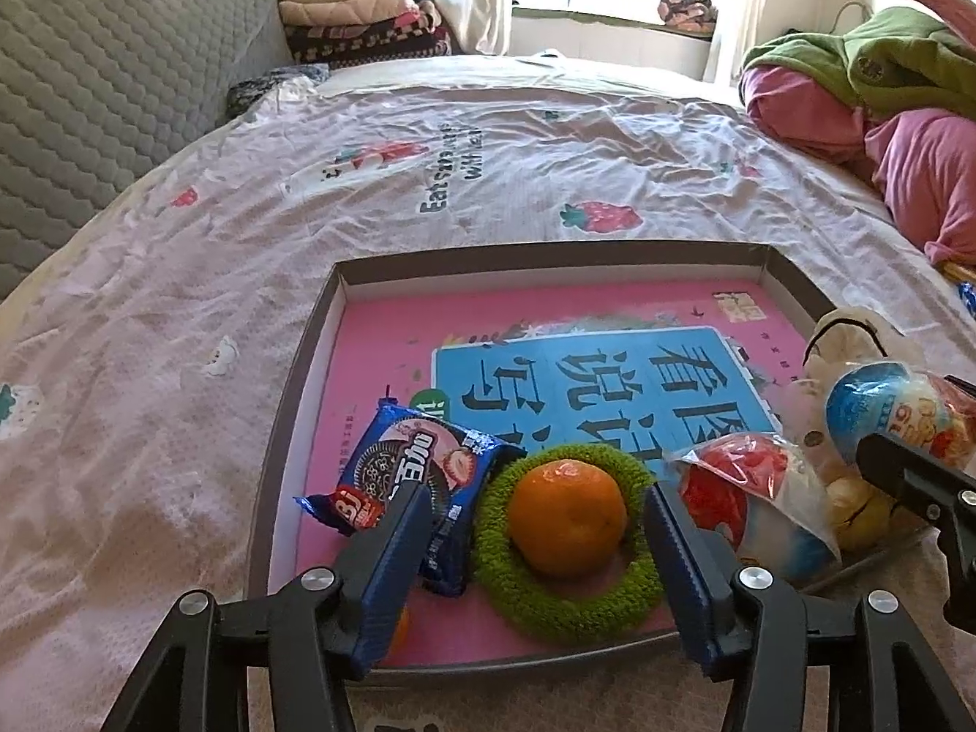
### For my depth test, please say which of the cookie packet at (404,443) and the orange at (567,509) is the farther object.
The cookie packet.

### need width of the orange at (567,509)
About 39 mm.

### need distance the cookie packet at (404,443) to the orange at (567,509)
About 67 mm.

